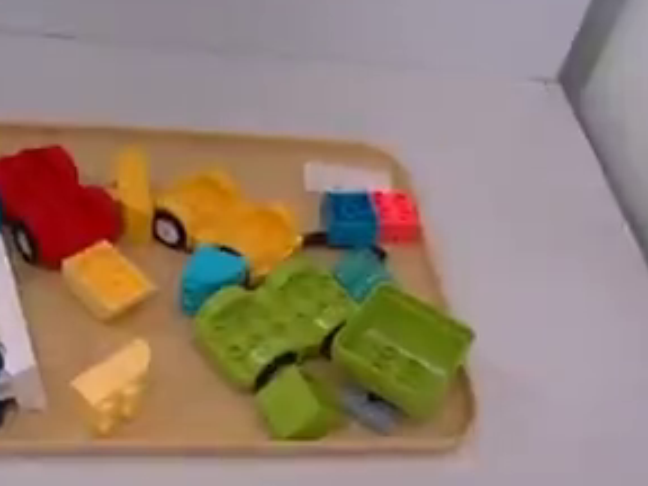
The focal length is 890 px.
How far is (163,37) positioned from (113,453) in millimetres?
402

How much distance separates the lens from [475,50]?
2.584 feet

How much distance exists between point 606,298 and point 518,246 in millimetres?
70

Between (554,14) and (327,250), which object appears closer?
(327,250)

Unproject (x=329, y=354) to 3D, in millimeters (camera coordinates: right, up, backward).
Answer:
(3, -66, -519)

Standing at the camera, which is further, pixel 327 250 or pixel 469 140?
pixel 469 140

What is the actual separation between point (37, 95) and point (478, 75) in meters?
0.383

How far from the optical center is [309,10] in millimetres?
742

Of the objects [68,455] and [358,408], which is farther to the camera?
[358,408]

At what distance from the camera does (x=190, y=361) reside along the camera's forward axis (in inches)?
19.92

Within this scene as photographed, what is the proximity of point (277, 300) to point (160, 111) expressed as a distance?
8.96 inches

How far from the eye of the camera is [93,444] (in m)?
0.447

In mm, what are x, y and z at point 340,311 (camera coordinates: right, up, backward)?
(9, -41, -520)

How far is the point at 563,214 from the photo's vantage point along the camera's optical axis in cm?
68.4

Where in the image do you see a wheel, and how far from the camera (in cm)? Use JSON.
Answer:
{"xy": [172, 230], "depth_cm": 56.6}

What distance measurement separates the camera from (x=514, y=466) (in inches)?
19.86

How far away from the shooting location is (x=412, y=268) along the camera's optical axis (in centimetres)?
60.0

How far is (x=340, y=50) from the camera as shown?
30.39 inches
